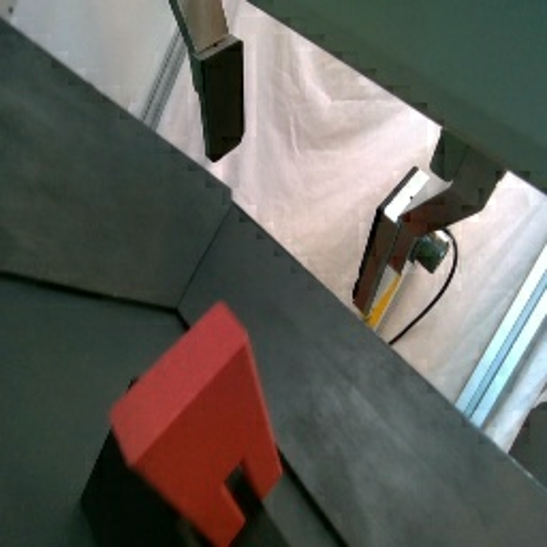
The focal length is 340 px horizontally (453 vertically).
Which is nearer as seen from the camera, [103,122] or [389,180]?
[103,122]

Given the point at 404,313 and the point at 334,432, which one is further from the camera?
the point at 404,313

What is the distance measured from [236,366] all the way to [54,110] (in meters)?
0.374

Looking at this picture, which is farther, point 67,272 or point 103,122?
point 103,122

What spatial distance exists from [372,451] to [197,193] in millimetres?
409

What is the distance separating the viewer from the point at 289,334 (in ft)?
1.603

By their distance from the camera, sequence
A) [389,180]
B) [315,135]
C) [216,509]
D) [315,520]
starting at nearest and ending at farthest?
[216,509], [315,520], [389,180], [315,135]

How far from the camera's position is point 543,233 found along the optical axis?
1.593ft

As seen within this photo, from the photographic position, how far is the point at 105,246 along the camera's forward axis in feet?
1.389

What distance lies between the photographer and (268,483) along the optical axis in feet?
0.838

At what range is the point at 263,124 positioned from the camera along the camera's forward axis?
810 mm

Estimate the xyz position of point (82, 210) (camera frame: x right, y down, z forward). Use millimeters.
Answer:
(-224, -59, 402)

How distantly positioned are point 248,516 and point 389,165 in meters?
0.541

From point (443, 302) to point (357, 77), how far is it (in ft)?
1.307

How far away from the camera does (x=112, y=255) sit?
430 mm

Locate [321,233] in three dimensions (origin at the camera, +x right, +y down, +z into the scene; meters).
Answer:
(0.107, -0.062, 0.659)

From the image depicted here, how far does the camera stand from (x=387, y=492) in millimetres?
369

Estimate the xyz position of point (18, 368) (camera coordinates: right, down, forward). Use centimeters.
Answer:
(-19.9, 5.6, 26.4)

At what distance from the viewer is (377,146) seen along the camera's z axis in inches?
25.97

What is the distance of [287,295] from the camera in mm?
531

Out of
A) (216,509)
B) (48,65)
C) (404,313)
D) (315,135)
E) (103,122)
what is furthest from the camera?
(315,135)

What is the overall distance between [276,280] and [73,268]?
29.0 centimetres
